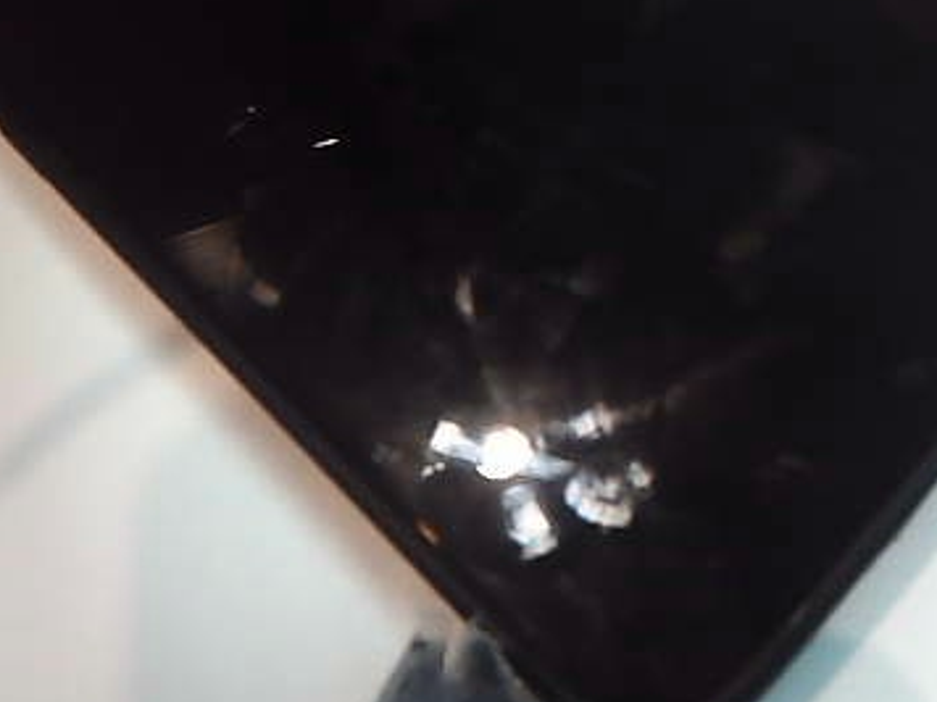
Projected onto the approach axis, the distance from the fingertips to the phone comes to 0.051m.
In the gripper's frame, the phone sits relative to its pointing line, up or down, at 0.015m up.
